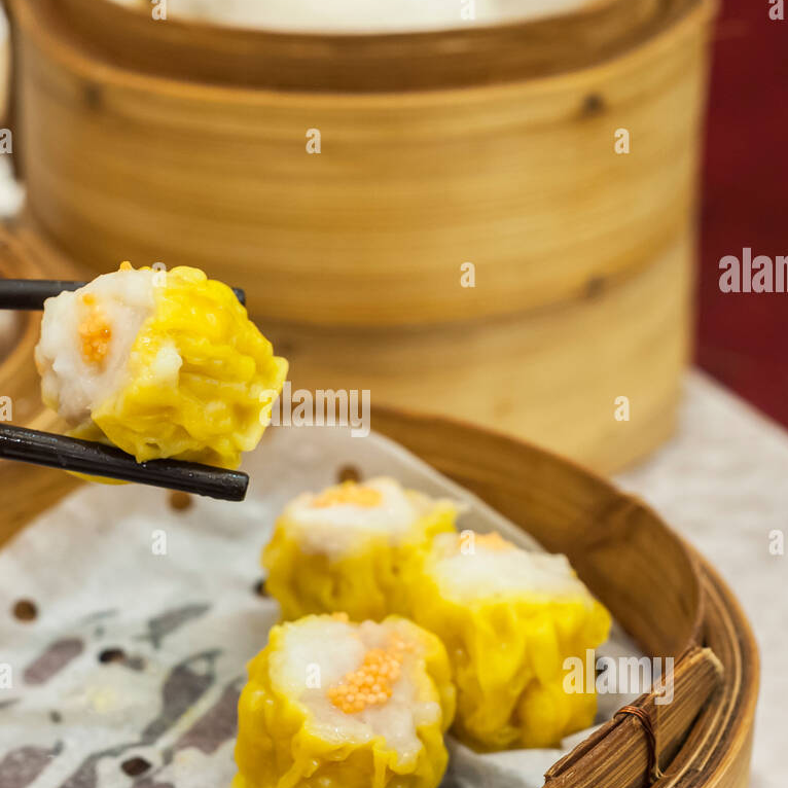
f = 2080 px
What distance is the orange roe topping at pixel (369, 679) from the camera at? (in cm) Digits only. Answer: 36.5
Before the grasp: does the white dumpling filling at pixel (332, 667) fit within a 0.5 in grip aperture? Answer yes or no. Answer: no
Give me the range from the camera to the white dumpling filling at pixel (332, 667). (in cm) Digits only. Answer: 36.9
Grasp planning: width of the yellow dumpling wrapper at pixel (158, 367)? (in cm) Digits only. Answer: 3.9
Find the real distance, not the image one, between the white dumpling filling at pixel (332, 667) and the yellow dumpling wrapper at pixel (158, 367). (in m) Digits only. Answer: 0.070
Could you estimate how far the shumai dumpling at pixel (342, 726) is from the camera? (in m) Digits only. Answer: 0.359
